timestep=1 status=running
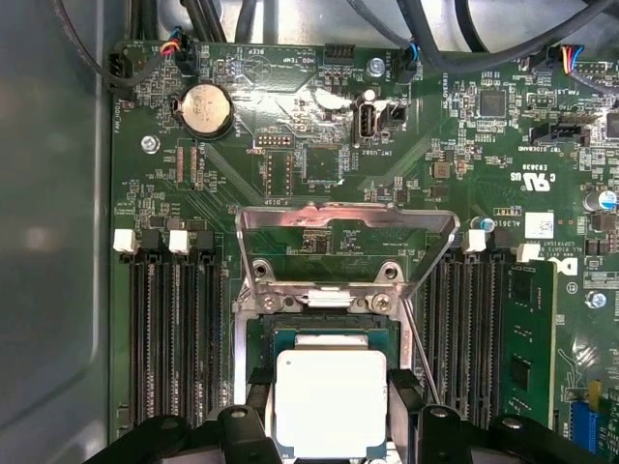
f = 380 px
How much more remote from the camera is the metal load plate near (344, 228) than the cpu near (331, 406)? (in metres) 0.023
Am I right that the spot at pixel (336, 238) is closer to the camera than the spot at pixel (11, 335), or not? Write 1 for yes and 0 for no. 0
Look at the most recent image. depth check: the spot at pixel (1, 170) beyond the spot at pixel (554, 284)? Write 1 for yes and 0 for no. 0
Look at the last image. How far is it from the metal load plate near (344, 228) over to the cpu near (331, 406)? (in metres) 0.071
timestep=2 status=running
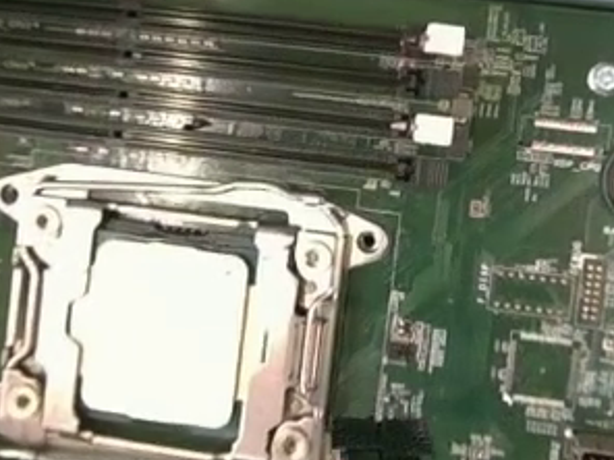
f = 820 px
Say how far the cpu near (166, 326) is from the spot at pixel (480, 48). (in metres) 0.104
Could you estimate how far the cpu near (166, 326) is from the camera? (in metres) 0.208
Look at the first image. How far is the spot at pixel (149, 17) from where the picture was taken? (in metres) 0.175
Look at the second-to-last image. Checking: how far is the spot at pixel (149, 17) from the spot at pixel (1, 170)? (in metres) 0.110
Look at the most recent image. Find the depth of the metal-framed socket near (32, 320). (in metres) 0.215
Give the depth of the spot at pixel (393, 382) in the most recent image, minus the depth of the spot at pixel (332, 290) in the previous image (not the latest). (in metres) 0.049
